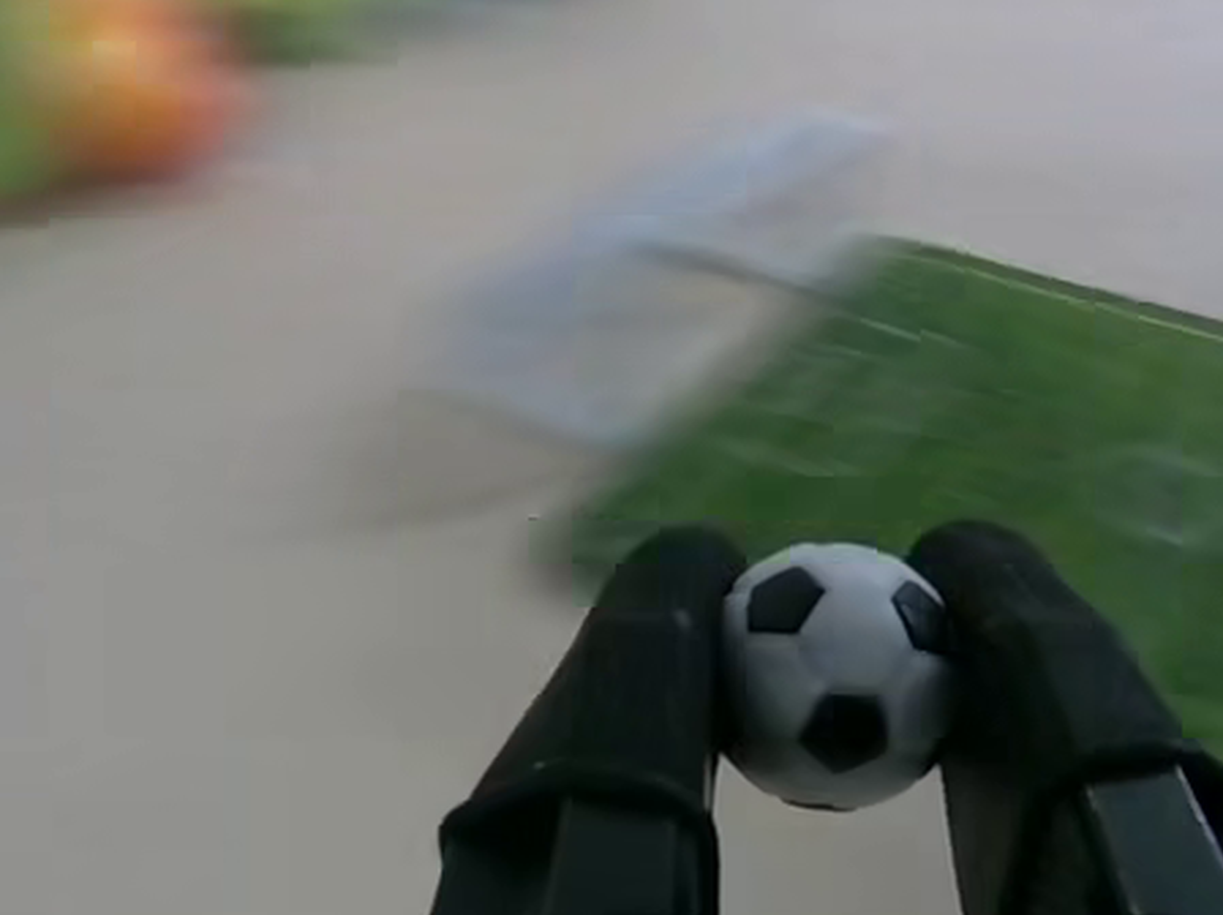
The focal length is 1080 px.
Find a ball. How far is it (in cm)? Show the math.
Location: (834, 630)
Opposite edges: (836, 546), (836, 810)
Size in the image = 810 − 546 = 264 px
True size ≈ 2.1 cm
Depth = focal length × true size ÷ size in the image = 1080 × 2.1 ÷ 264 = 8.6 cm
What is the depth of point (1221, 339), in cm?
32.5
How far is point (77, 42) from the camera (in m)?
0.361
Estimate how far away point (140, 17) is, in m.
0.394
